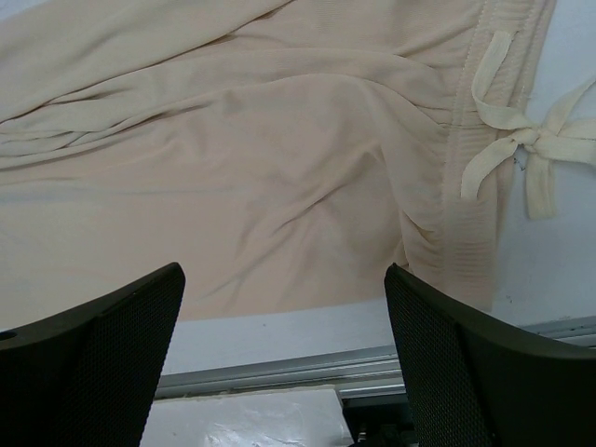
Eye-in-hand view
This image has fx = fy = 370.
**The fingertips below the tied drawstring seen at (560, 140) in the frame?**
Yes.

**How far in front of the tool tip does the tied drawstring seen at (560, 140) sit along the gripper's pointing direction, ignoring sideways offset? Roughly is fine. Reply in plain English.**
The fingertips would draw level with the tied drawstring seen at (560, 140) after a forward move of 4 inches.

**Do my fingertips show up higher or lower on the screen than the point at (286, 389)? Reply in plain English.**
In the 2D image, the fingertips appear higher than the point at (286, 389).

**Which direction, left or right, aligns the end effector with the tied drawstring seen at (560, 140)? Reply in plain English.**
To bring the tool in line with the tied drawstring seen at (560, 140), nudge it right.

